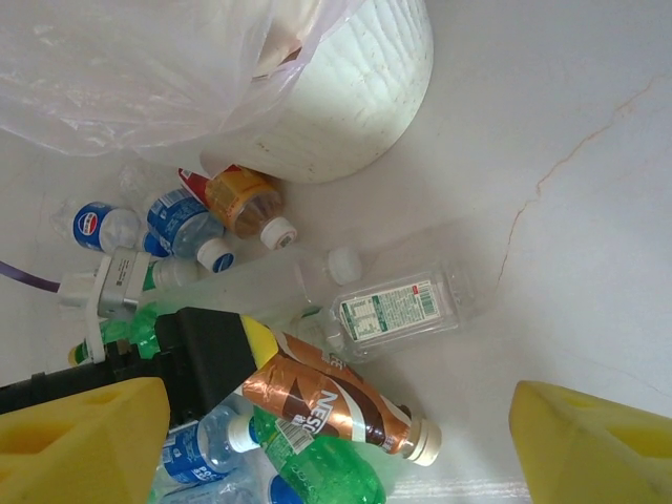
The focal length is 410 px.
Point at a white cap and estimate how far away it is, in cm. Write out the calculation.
Location: (278, 233)
Edge pixels: (266, 246), (290, 222)
Apparent size = sqrt((290 - 266)^2 + (246 - 222)^2) = 34 px
Actual size ≈ 3.0 cm
Depth = focal length * actual size / apparent size = 410 * 3.0 / 34 = 36.2 cm
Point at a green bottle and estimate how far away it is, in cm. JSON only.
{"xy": [322, 467], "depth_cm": 33.0}
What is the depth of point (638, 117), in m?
0.290
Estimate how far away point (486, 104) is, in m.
0.337
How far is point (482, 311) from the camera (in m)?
0.323
